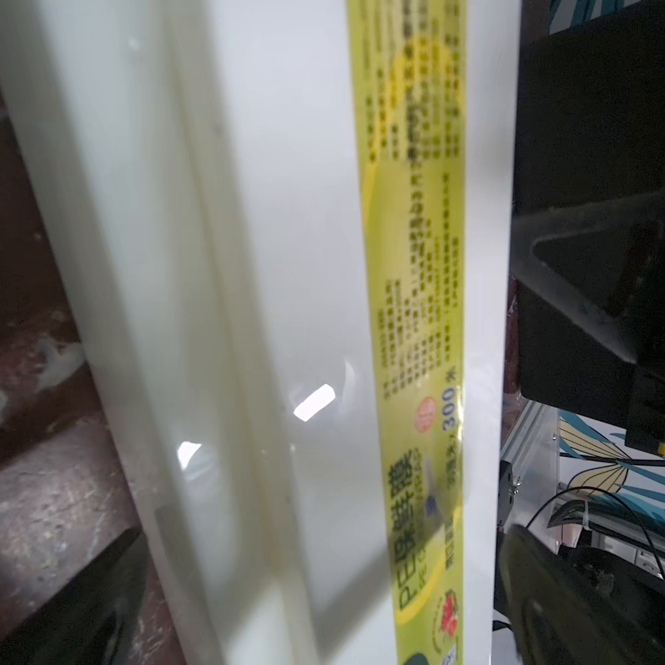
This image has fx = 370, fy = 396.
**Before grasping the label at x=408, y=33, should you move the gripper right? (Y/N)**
Y

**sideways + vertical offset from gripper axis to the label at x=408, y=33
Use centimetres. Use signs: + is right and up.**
(1.4, 10.1)

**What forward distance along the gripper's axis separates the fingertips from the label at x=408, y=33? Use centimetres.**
1.3

